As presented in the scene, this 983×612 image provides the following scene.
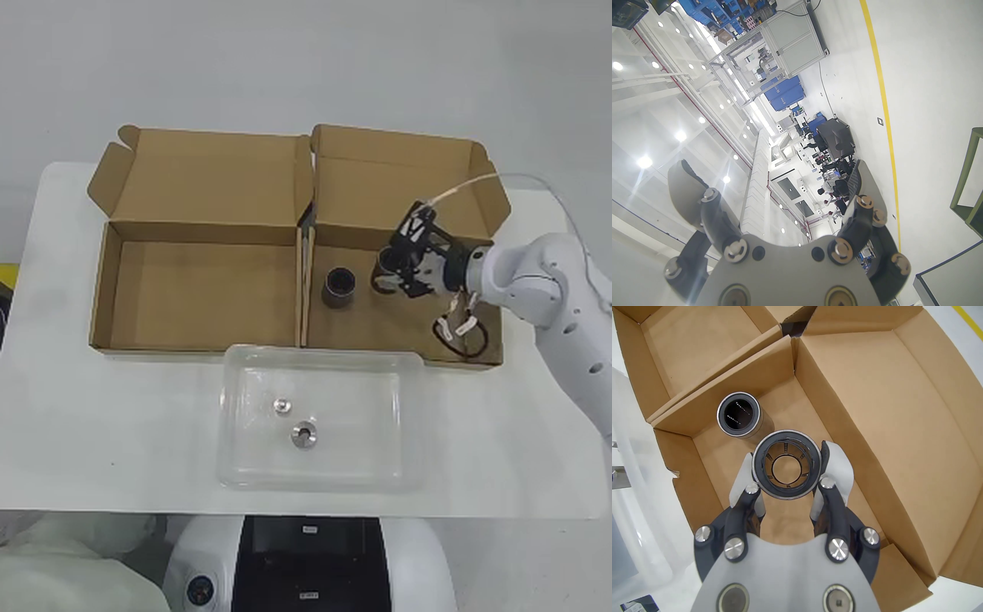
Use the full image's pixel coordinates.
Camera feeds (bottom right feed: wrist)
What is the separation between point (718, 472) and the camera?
0.227 m

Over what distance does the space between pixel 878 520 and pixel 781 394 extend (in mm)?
239

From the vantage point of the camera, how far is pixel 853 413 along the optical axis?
0.147 metres

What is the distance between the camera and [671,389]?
0.810 ft

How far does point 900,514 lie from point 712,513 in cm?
23.9

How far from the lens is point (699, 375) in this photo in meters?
0.241

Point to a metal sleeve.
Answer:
[766, 479]

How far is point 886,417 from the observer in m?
0.158

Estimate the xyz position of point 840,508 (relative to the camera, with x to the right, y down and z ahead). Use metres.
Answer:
(0.025, 0.030, 0.074)

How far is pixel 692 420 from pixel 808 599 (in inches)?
9.49

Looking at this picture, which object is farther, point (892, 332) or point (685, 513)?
point (892, 332)

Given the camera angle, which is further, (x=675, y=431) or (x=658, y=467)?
(x=658, y=467)

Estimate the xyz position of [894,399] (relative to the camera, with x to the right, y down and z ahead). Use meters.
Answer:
(0.131, -0.069, 0.172)

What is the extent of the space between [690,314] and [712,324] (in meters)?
0.067

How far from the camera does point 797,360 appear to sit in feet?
0.619

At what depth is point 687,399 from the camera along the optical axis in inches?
6.71

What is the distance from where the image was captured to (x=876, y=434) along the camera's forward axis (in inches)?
5.79

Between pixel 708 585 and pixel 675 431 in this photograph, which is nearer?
pixel 708 585
